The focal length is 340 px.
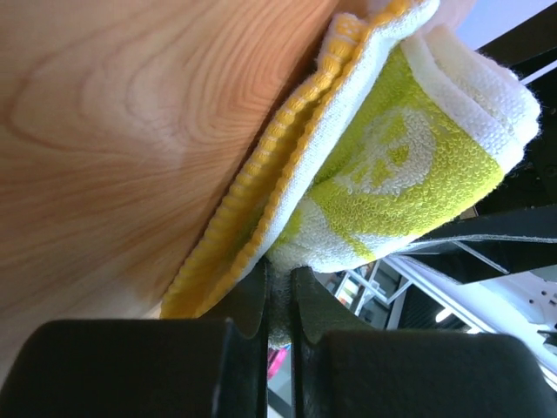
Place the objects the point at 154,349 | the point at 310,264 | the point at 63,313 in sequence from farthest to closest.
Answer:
the point at 310,264
the point at 63,313
the point at 154,349

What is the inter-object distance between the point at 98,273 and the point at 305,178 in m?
0.057

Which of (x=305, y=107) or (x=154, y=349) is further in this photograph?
(x=305, y=107)

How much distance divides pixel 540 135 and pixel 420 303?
342.4 cm

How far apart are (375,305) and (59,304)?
417.2cm

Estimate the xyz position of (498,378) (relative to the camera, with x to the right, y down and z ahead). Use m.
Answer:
(0.019, 0.015, 0.030)

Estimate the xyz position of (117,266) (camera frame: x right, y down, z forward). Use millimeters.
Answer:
(-35, 11, 70)

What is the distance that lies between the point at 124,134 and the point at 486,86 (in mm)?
88

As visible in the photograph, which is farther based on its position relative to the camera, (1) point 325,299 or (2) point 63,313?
(1) point 325,299

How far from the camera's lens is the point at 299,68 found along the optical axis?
8.6 cm

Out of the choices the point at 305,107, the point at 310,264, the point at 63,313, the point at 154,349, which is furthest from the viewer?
the point at 310,264

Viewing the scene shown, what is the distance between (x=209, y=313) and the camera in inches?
3.14

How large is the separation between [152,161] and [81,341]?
0.032 metres

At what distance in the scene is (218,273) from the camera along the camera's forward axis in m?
0.112

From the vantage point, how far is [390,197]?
10.2 cm

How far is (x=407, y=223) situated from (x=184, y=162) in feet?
0.231

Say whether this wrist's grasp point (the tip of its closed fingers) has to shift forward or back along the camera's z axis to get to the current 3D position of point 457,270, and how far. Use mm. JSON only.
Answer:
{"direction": "forward", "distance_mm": 29}

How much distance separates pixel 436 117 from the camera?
0.095 metres

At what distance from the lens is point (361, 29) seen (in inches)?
3.20

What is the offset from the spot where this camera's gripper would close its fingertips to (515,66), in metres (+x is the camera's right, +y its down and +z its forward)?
(0.108, -0.087, 0.005)

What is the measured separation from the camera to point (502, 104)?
0.284 feet

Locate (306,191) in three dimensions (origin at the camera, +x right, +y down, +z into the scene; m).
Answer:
(0.007, -0.007, 0.112)

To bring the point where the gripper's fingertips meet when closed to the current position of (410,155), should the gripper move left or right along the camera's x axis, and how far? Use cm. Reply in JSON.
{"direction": "right", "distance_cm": 3.8}

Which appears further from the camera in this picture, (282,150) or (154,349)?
(282,150)

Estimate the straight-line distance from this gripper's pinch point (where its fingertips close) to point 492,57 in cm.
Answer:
13.6

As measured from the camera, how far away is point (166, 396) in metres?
0.029

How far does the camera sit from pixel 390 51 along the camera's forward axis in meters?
0.095
